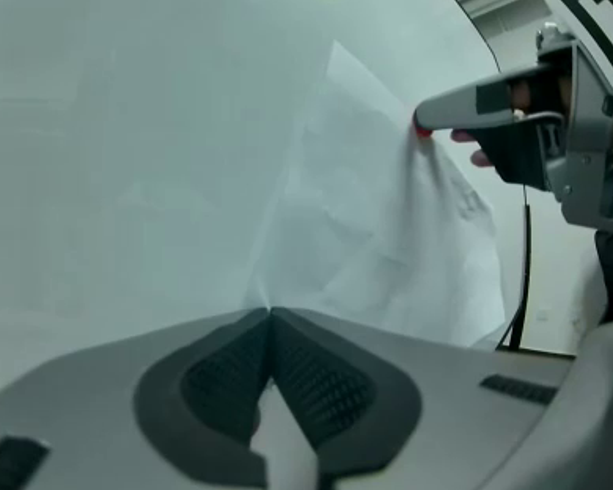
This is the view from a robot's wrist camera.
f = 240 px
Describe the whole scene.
A gripper with dark, textured jaws is in the foreground, in front of a large, smooth, pale board. A creased white sheet lies against the board, and a second gripper device on the right, with a person's fingers visible, reaches toward it with a small red item at its tip. A pale wall is visible beyond the board on the right.
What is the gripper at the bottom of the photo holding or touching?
Its closed jaws appear to be pinching the lower edge of a white sheet that looks like paper.
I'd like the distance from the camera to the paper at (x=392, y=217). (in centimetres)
16.8 cm
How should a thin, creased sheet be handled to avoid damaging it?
Grip it lightly near an edge and move it slowly so it doesn't tear or crease further.
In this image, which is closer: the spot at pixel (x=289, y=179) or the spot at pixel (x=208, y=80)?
the spot at pixel (x=208, y=80)
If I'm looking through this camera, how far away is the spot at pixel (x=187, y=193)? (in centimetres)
8.9 cm
